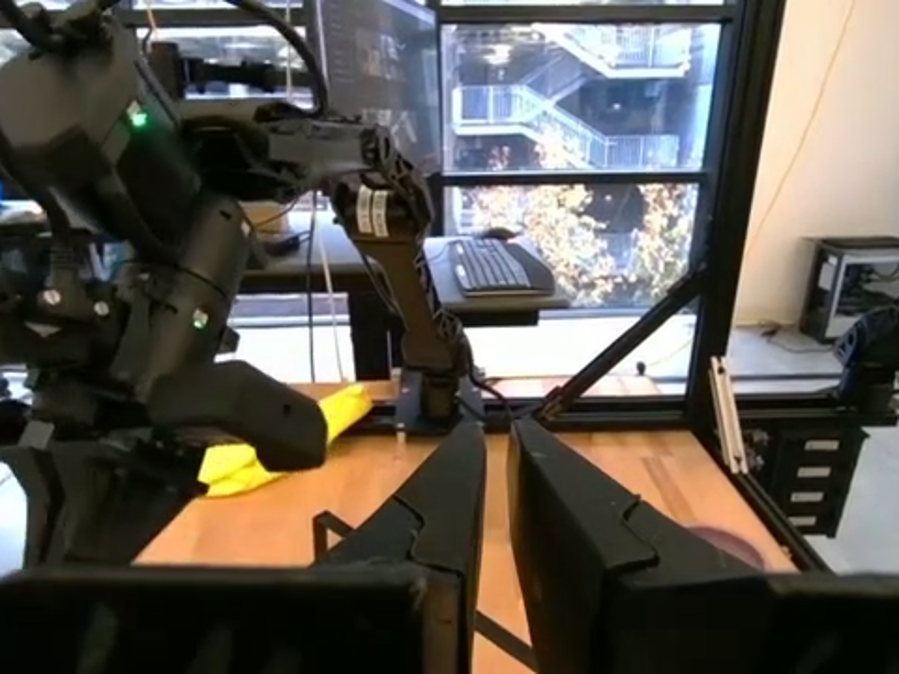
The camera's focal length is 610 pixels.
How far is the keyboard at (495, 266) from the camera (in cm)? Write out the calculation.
Real span ≈ 21.0 cm
Opposite edges: (454, 266), (545, 266)
Apparent span = 545 − 454 = 91 px
Depth = focal length × real span ÷ apparent span = 610 × 21.0 ÷ 91 = 140.8 cm
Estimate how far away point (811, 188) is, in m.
3.363
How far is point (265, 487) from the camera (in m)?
0.735
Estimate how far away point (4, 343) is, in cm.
21.5
